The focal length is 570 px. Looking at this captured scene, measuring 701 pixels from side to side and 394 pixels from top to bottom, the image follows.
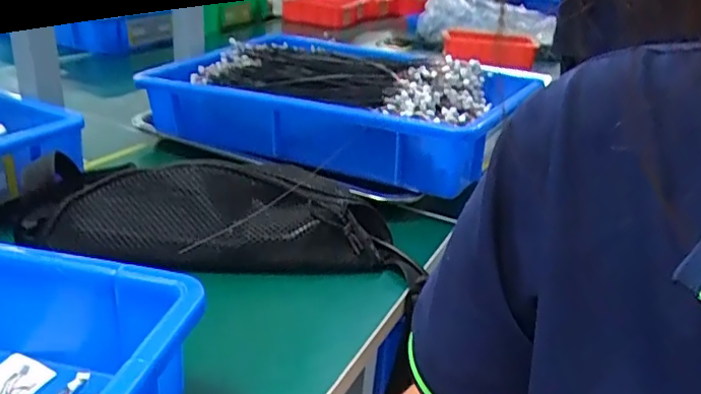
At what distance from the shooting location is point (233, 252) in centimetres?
45.1

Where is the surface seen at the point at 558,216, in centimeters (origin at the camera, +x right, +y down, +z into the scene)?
(9.6, 0.9, 26.2)

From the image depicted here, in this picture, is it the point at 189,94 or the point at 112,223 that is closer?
the point at 112,223

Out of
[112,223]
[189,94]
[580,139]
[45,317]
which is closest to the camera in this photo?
[580,139]

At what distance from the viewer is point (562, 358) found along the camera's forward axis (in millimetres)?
265

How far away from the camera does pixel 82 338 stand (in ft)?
1.144

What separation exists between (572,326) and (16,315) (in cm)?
31.7

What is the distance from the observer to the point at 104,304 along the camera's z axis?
1.097 feet

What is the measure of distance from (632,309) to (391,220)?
31.0 cm

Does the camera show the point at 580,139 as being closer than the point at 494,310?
Yes

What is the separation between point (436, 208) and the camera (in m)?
0.551

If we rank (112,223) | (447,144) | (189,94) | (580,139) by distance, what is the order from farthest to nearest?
(189,94)
(447,144)
(112,223)
(580,139)

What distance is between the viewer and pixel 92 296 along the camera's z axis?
33.3cm

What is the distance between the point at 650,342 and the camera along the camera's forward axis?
244mm

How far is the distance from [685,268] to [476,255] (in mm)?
106

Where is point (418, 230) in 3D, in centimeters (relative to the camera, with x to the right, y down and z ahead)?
(6.6, 3.2, 55.1)

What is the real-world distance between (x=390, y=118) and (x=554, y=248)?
29.5 cm

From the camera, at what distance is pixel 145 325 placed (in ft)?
1.107

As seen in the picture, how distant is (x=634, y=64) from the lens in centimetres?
25.4

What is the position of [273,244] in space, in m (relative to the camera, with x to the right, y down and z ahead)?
(-0.062, 0.038, 0.456)

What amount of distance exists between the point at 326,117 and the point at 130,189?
202 mm

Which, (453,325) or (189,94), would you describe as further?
(189,94)

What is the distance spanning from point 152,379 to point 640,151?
241 mm
